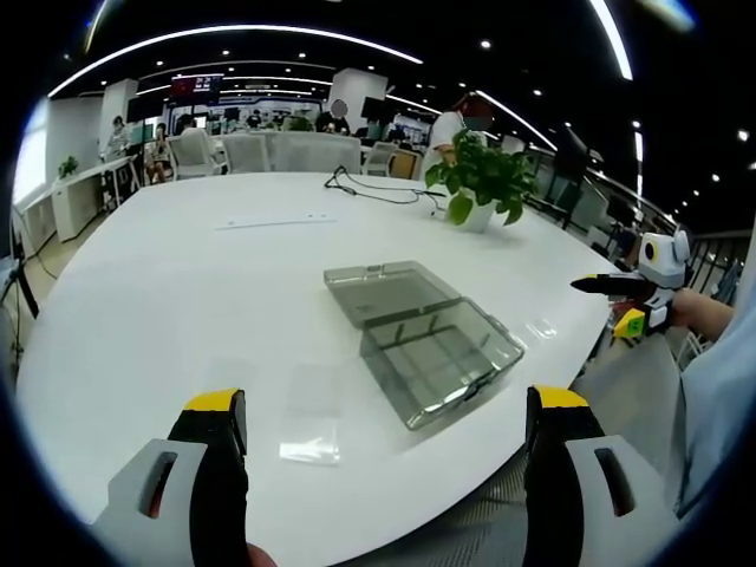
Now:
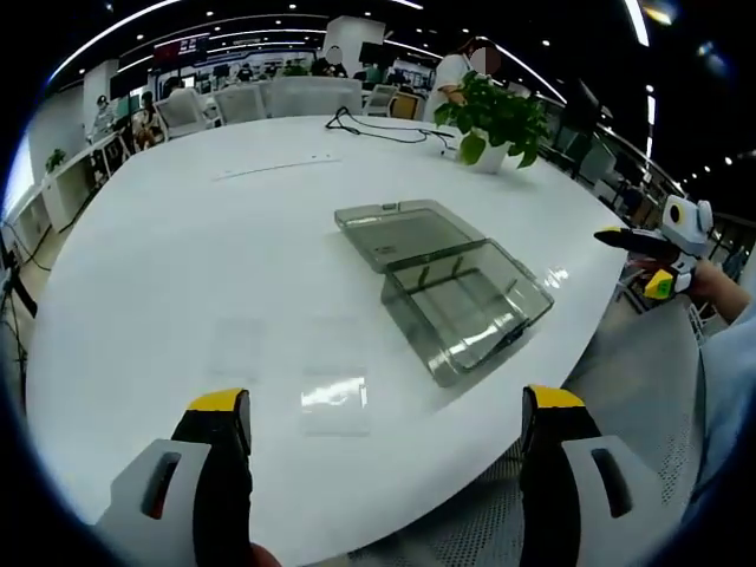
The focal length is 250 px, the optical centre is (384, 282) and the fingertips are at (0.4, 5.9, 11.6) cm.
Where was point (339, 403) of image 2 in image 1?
[314, 442]
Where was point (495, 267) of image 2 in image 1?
[470, 323]
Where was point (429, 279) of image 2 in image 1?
[405, 335]
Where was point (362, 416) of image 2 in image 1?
[334, 454]
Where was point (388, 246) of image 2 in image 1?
[368, 304]
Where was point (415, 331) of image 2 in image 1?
[386, 382]
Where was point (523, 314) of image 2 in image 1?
[494, 365]
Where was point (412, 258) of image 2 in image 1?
[389, 315]
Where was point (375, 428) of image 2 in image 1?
[345, 464]
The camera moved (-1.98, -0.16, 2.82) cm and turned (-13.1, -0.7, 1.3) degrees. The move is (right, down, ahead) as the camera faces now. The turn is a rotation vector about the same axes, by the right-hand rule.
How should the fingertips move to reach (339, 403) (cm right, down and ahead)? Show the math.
In image 1: (314, 442)
Lens distortion: too large to triangulate
Depth ≈ 17.2 cm
Right of the camera ≈ -3.4 cm
Down from the camera ≈ 9.3 cm
From the fingertips = (right, down, depth) - fingertips = (-3.4, 9.3, 17.2) - (0.4, 5.9, 11.6) = (-3.8, 3.4, 5.6) cm
Between the fingers? no
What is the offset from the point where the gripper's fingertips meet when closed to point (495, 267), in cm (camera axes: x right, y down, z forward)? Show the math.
In image 1: (470, 323)
Lens distortion: too large to triangulate
Depth ≈ 29.0 cm
Right of the camera ≈ 13.9 cm
Down from the camera ≈ -1.8 cm
From the fingertips = (right, down, depth) - fingertips = (13.9, -1.8, 29.0) - (0.4, 5.9, 11.6) = (13.5, -7.7, 17.4) cm
Between the fingers? no
